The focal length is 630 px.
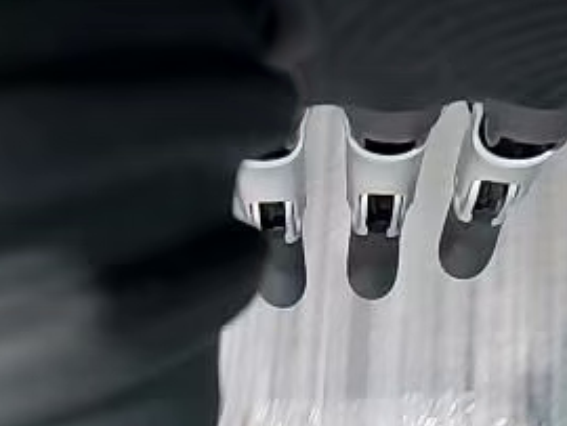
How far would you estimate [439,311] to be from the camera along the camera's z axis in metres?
0.653

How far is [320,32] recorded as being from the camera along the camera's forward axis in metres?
0.069

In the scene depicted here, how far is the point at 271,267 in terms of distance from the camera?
143 millimetres

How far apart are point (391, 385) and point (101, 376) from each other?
2.104 feet

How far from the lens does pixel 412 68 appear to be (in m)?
0.082

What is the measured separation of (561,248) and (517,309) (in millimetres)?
72

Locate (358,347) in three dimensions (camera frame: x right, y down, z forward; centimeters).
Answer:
(8.3, 15.2, 70.0)

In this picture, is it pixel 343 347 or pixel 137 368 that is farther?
pixel 343 347

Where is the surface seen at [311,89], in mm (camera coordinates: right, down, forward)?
(4, -15, 81)

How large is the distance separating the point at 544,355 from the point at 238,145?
584 mm

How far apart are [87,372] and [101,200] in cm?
1.4

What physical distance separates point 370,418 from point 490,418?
135 millimetres

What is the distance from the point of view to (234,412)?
0.779m

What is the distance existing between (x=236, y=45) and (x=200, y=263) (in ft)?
0.065

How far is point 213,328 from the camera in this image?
0.208ft

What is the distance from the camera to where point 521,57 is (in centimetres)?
8.3

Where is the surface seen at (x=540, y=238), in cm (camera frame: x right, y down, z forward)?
(25.3, 2.5, 61.4)

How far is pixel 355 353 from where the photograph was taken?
0.699 m

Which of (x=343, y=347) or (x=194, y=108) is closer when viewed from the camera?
(x=194, y=108)

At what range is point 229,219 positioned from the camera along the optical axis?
67 millimetres
